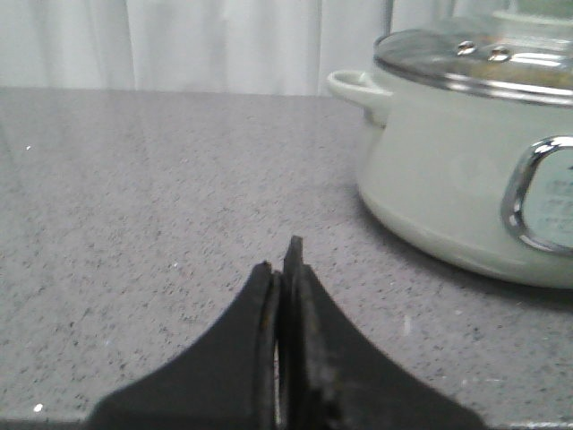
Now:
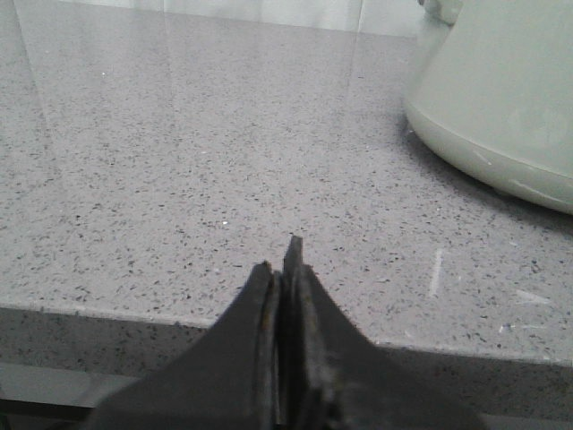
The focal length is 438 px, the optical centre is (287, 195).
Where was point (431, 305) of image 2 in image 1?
hidden
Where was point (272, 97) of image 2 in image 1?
[241, 176]
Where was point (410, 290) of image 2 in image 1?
hidden
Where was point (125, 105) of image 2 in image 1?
[105, 199]
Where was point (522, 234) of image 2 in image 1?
[465, 302]
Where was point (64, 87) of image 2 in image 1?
[46, 185]
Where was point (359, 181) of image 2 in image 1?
[322, 260]
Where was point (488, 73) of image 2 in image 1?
[420, 166]
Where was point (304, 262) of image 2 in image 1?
hidden
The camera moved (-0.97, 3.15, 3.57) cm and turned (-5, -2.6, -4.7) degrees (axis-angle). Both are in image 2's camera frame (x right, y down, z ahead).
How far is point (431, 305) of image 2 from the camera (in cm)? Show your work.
Match in image 1: hidden, so can't triangulate
Depth by eye ≈ 19.7 cm
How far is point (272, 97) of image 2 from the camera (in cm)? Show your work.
Match in image 1: (241, 176)
Lens distortion: small
Without the rotation = (241, 176) rotated by (5, 2.6, 4.7) degrees = (264, 135)
Parallax in y = 135 - 97 = 38 px
Pixels from centre = 135 - 195 = -60 px
Depth = (focal length × move down - pixels from centre × move ahead) / parallax = (438 × 3.15 - (-60) × 3.57) / 38 = (1379.7 - (-214.2)) / 38 = 1593.9 / 38 = 41.9 cm
